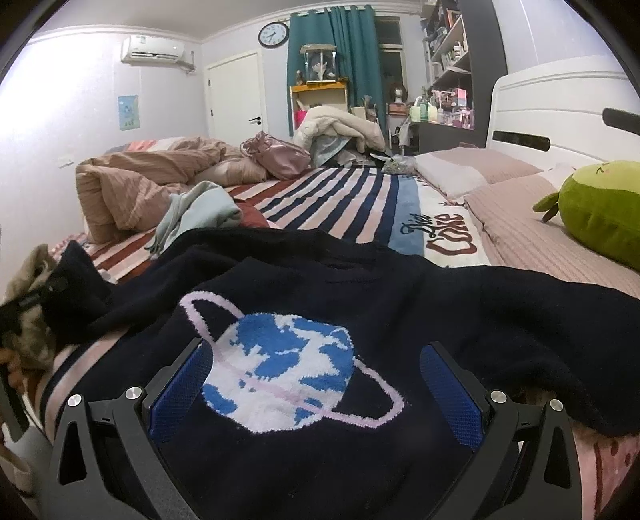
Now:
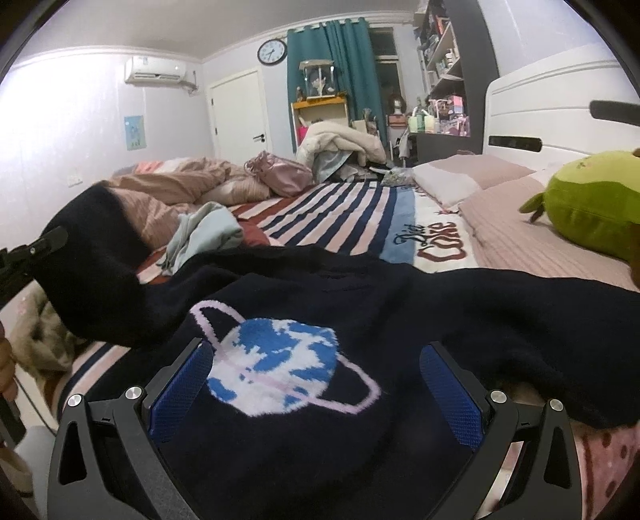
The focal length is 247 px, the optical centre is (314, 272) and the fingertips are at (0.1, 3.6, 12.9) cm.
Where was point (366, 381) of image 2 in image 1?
[386, 389]
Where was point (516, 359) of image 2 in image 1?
[527, 362]
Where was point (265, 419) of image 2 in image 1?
[272, 436]
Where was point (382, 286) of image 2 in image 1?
[392, 280]
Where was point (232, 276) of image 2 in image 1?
[227, 262]
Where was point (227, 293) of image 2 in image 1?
[222, 283]
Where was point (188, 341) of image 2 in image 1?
[188, 340]
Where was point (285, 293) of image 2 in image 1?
[286, 284]
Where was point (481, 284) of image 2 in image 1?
[491, 282]
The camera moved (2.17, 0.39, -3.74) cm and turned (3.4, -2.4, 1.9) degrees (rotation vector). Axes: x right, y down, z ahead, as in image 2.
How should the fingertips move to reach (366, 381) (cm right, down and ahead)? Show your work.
In image 1: (386, 389)
Lens distortion: too large to triangulate
Estimated depth ≈ 20.9 cm
Right of the camera ≈ 4.8 cm
Down from the camera ≈ 10.1 cm
From the fingertips = (right, down, depth) - fingertips = (4.8, 10.1, 20.9) - (0.1, 3.6, 12.9) = (4.7, 6.5, 8.0) cm
Would closing now pinch that exact spot? no
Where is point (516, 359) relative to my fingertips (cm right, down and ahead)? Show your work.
In image 1: (527, 362)
Lens distortion: too large to triangulate
Estimated depth ≈ 14.2 cm
Right of the camera ≈ 16.7 cm
Down from the camera ≈ 7.2 cm
From the fingertips = (right, down, depth) - fingertips = (16.7, 7.2, 14.2) - (0.1, 3.6, 12.9) = (16.6, 3.6, 1.3) cm
Would closing now pinch that exact spot? no
